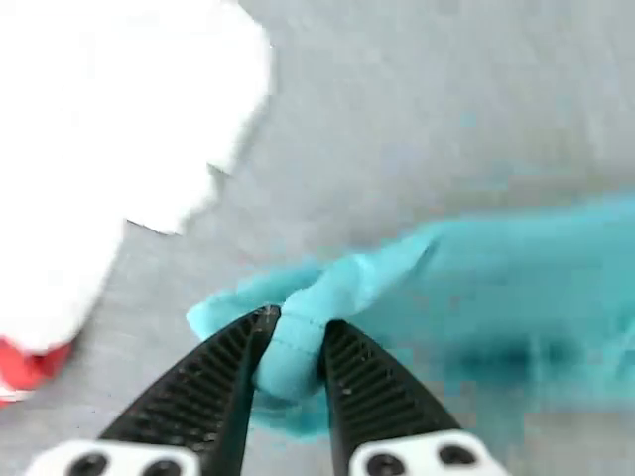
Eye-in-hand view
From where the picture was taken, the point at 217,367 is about 10 cm away.
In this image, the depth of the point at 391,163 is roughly 31 cm.
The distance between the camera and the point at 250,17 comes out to 32 cm.
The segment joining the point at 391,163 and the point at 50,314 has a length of 23 cm.
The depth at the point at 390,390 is 9 cm.
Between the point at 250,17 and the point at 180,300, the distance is 20 cm.
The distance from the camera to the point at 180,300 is 29 cm.
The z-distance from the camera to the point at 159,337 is 28 cm.
